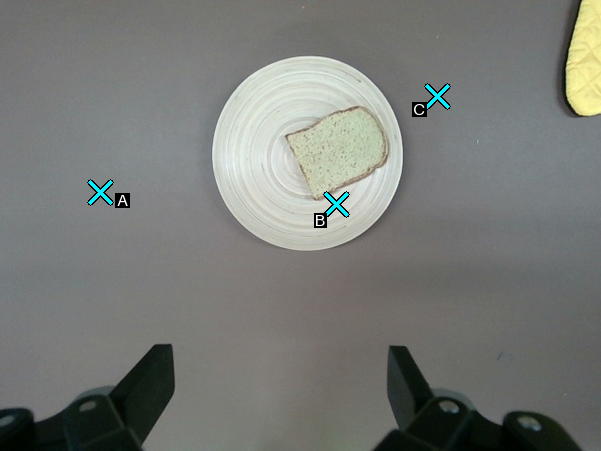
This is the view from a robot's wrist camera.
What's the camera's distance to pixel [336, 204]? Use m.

0.601 meters.

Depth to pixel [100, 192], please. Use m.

0.633 meters.

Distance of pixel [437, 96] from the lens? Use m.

0.590 meters.

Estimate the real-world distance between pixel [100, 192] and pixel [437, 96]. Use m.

0.594 meters.

